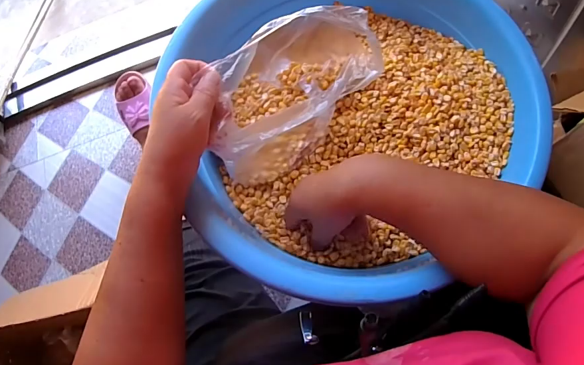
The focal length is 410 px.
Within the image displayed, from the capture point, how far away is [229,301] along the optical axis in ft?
1.881

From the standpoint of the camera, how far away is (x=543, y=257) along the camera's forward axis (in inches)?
10.77

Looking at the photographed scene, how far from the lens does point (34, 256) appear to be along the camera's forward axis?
2.898 feet

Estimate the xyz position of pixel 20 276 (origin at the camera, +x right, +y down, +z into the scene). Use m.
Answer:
(-0.681, 0.270, 0.861)

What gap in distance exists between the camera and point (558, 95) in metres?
0.597

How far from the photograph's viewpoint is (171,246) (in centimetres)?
34.5

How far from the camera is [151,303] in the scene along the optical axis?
1.027 ft

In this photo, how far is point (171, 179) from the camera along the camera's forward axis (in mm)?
340

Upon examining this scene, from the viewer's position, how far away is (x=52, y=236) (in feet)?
2.952

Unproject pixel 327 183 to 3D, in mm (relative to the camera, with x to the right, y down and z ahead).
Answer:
(33, 1, 377)

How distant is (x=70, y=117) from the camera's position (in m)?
1.027

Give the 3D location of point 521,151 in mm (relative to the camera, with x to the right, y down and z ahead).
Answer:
(263, -26, 415)
